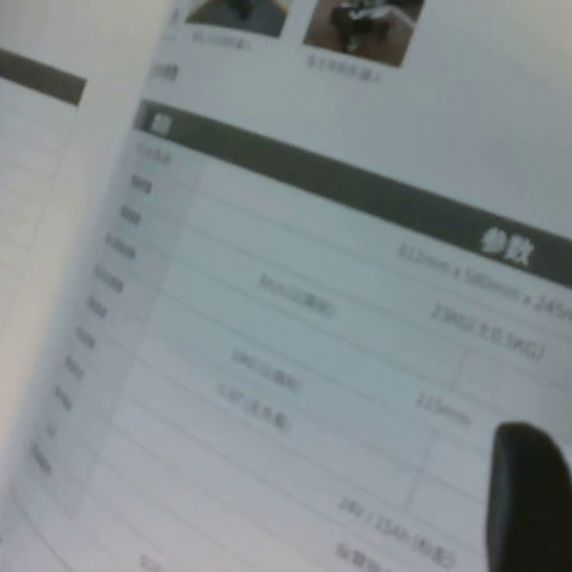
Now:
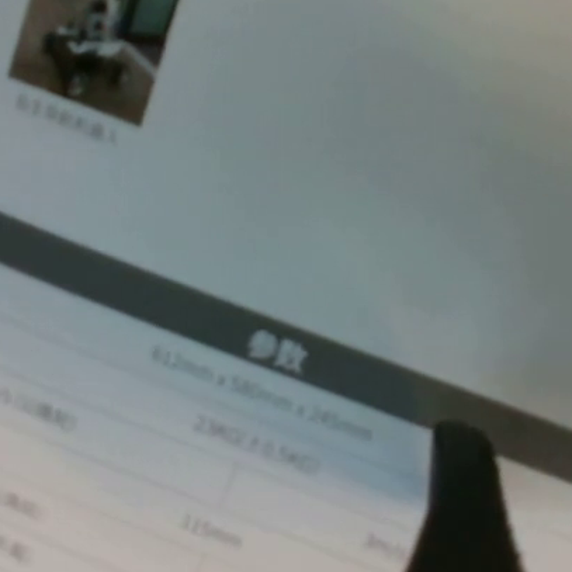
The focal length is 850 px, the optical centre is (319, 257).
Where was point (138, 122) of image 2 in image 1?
[398, 65]
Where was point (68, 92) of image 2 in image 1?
[346, 49]
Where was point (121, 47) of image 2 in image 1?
[389, 9]
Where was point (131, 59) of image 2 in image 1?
[396, 18]
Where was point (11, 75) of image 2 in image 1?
[305, 42]
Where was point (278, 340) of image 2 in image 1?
[509, 236]
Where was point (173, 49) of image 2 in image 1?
[429, 8]
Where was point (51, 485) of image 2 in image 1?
[308, 369]
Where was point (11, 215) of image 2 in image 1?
[295, 150]
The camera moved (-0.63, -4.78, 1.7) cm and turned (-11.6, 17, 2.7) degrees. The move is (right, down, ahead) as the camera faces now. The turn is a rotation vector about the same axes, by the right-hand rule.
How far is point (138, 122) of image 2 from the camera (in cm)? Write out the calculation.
In image 1: (398, 65)
Lens distortion: small
Without the rotation = (398, 65) rotated by (11.6, -17, -2.7) degrees = (124, -132)
Disparity in y = -132 - 122 = -254 px
Pixels from centre = -132 - 257 = -389 px
Depth = (focal length * move down - pixels from centre * move ahead) / disparity = (850 * (-4.78) - (-389) * 1.7) / (-254) = (-4063 - (-661.3)) / (-254) = -3401.7 / (-254) = 13.4 cm
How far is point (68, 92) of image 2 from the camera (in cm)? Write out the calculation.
In image 1: (346, 49)
Lens distortion: small
Without the rotation = (346, 49) rotated by (11.6, -17, -2.7) degrees = (64, -154)
Disparity in y = -154 - 92 = -246 px
Pixels from centre = -154 - 257 = -411 px
Depth = (focal length * move down - pixels from centre * move ahead) / disparity = (850 * (-4.78) - (-411) * 1.7) / (-246) = (-4063 - (-698.7)) / (-246) = -3364.3 / (-246) = 13.7 cm
